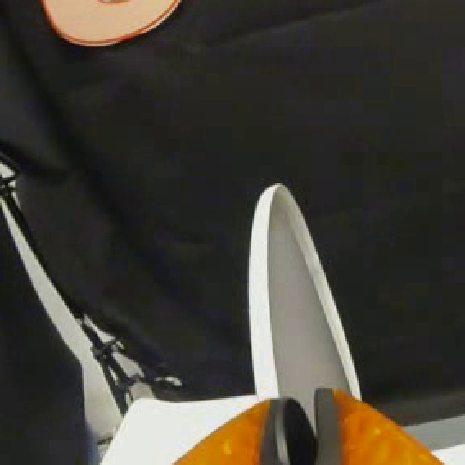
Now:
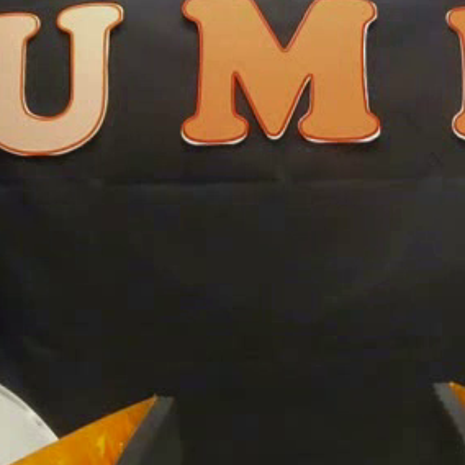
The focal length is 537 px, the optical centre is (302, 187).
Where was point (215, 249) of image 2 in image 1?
[346, 89]
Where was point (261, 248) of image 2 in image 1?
[393, 78]
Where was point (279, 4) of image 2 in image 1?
out of view
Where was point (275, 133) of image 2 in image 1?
out of view
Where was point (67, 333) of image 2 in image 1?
[213, 218]
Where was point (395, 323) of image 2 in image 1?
out of view
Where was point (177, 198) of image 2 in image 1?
[291, 46]
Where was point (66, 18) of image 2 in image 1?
out of view
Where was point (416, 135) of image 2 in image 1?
out of view
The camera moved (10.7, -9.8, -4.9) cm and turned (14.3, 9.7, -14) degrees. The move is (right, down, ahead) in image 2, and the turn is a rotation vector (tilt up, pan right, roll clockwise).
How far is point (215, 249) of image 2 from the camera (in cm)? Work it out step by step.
Match in image 1: (346, 89)
Lens distortion: too large to triangulate
Estimated depth: about 106.0 cm
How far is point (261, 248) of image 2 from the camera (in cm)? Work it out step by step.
Match in image 1: (393, 78)
Lens distortion: too large to triangulate
Estimated depth: about 107.0 cm
